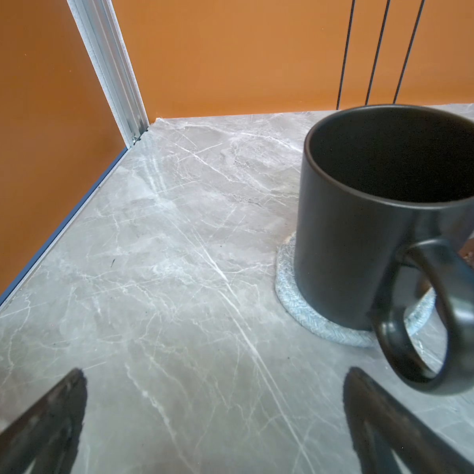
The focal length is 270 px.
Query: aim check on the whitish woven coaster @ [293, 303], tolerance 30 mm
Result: No
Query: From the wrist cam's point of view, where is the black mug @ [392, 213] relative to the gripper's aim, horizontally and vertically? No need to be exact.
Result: Right: 69 mm, then up: 48 mm
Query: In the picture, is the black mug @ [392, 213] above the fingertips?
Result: Yes
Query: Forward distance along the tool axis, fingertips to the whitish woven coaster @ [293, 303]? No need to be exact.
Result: 84 mm
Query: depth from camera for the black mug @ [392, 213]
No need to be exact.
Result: 102 mm
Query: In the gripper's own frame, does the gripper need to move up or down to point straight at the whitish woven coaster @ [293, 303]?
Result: Down
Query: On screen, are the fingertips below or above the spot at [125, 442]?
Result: Above
